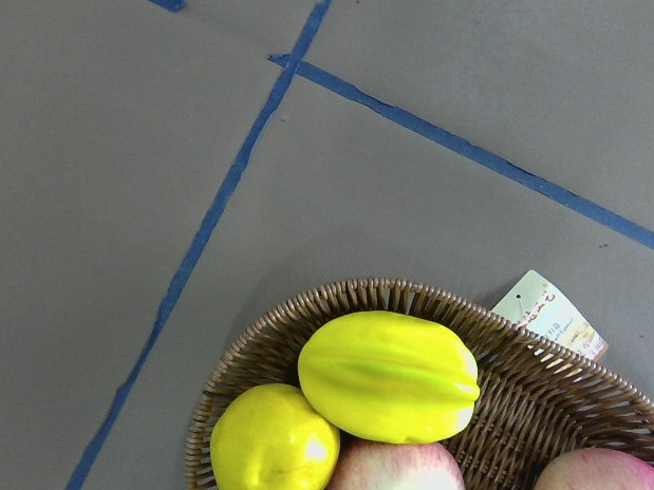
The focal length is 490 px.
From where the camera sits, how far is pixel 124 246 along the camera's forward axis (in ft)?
1.126

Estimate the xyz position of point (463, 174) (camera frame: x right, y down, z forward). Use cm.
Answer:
(9.2, -4.8, 33.1)

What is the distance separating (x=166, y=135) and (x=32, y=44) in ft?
0.391

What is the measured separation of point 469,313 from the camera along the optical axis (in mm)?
284

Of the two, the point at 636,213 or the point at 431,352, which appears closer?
the point at 431,352

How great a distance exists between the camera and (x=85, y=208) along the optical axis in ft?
1.132

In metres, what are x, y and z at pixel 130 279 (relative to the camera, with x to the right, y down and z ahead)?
(-0.138, 0.024, 0.343)

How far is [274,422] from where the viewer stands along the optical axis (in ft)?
0.844

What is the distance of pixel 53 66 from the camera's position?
34.7cm

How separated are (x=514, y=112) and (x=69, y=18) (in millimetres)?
318

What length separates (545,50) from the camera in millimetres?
329

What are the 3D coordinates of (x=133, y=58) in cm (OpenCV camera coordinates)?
(-13.6, -13.1, 34.4)

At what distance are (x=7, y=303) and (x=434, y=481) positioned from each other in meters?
0.310

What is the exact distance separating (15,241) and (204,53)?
0.190 m

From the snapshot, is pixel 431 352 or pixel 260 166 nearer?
pixel 431 352

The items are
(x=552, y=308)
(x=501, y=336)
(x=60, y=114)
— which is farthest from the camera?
(x=60, y=114)

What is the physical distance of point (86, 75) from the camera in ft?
1.135

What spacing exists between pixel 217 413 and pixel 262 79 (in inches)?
8.75

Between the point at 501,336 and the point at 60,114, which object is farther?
the point at 60,114

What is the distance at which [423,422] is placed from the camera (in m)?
0.262

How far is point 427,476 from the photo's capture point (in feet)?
0.835

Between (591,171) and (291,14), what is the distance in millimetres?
230

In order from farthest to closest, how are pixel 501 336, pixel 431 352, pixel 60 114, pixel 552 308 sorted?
pixel 60 114, pixel 552 308, pixel 501 336, pixel 431 352
